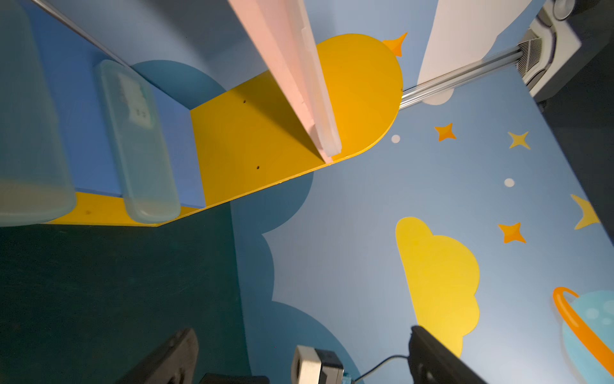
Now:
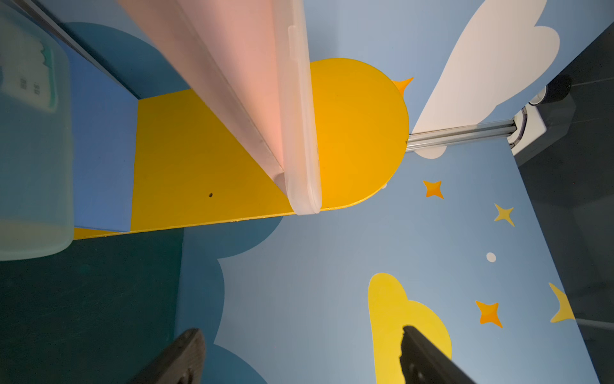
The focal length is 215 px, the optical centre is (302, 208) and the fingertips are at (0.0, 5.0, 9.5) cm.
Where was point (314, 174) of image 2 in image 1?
[333, 123]
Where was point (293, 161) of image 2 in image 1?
[318, 114]
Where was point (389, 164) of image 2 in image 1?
[390, 108]
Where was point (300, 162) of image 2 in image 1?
[323, 114]
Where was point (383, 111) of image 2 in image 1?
[379, 68]
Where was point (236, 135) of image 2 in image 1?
[289, 100]
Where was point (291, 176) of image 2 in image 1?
[319, 125]
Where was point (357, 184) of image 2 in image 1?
[367, 131]
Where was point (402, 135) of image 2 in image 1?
[397, 84]
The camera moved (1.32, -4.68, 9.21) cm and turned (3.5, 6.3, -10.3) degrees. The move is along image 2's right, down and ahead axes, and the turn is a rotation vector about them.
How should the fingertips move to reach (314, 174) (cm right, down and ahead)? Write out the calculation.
In image 1: (333, 123)
Lens distortion: small, but non-square pixels can throw off triangulation
Estimated depth: about 16.0 cm
Right of the camera: about 0.8 cm
Down from the camera: about -2.3 cm
Offset = (right, down, depth) - fingertips = (0.8, -2.3, 16.0) - (0.0, 5.0, 9.5) = (0.8, -7.3, 6.5) cm
Would closing now pinch that exact spot? no
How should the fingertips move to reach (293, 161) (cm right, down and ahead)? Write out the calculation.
In image 1: (318, 114)
Lens distortion: small, but non-square pixels can throw off triangulation
Estimated depth: about 14.8 cm
Right of the camera: about -0.7 cm
Down from the camera: about -3.0 cm
Offset = (right, down, depth) - fingertips = (-0.7, -3.0, 14.8) - (0.0, 5.0, 9.5) = (-0.7, -8.0, 5.3) cm
Would closing now pinch that exact spot? no
